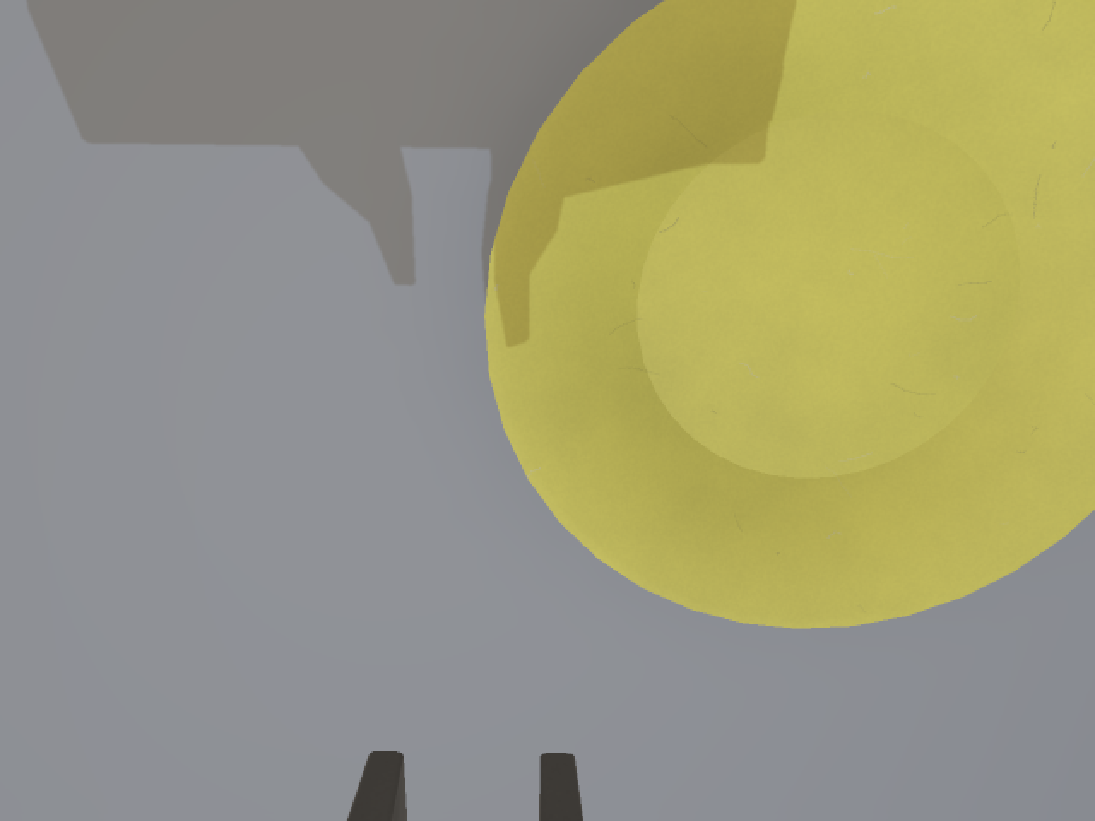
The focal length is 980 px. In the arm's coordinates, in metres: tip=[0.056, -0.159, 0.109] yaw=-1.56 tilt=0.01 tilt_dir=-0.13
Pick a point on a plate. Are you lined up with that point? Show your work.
Plate: at (810, 301)
Going straight down, the gripper lands at: (504, 464)
Error right in the image ≈ 0.070 m
Error up in the image ≈ 0.044 m
Image right, in the arm's axes = (cos(yaw), sin(yaw)) = (cos(-1.56), sin(-1.56)) = (0.011, -1.000)
Image up, in the arm's axes = (-sin(yaw), cos(yaw)) = (1.000, 0.011)
Move = error right · image right + error up · image up = 0.070 · (0.011, -1.000) + 0.044 · (1.000, 0.011) = (0.045, -0.070) m
Target = tip + move = (0.056, -0.159) + (0.045, -0.070) = (0.101, -0.229) m
Length of the move = √(0.045² + (-0.070)²) = 0.083 m
Lined up (within 0.02 m)? 0.083 ≥ 0.02, so no
